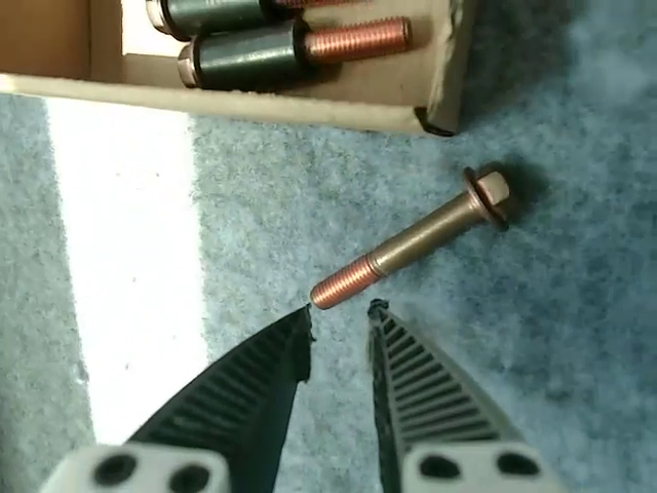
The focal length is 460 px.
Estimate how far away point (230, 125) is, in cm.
17.1
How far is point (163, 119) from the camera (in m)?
0.18
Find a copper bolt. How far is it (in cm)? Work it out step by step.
Position in the image: (386, 36)
Endpoints: (306, 50), (410, 33)
Apparent span = √((410 - 306)² + (50 - 33)²) = 105 px
Actual span ≈ 3.1 cm
Depth = focal length · actual span / apparent span = 460 · 3.1 / 105 = 13.6 cm
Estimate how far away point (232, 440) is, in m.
0.08
